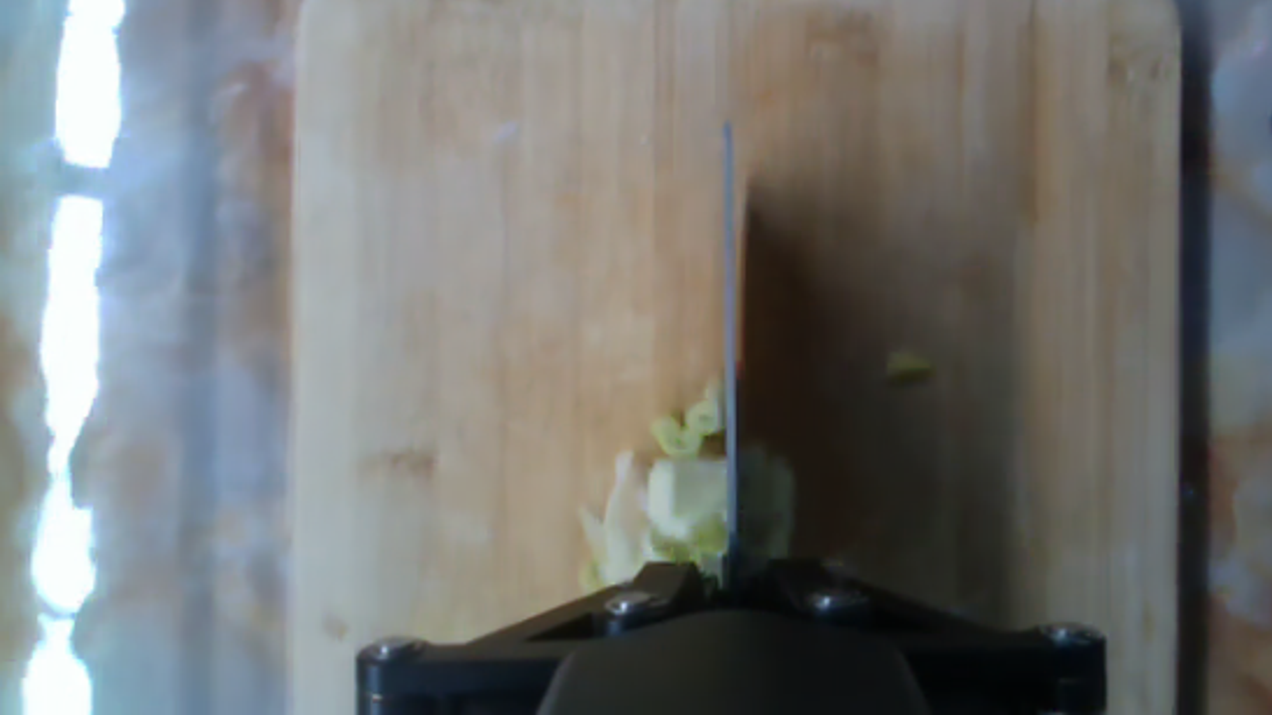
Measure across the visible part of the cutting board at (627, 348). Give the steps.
Actual span ≈ 23.4 cm
Endpoints: (294, 348), (1175, 348)
Span in pixels = 1175 − 294 = 881 px
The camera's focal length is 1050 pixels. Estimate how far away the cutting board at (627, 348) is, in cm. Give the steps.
Distance from the camera = focal length × actual span ÷ span in pixels = 1050 × 23.4 ÷ 881 = 27.9 cm
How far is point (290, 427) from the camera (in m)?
0.303
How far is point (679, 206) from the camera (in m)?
0.281
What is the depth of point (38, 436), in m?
0.305
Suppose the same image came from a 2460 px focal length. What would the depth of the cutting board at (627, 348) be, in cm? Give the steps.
Distance from the camera = focal length × actual span ÷ span in pixels = 2460 × 23.4 ÷ 881 = 65.3 cm
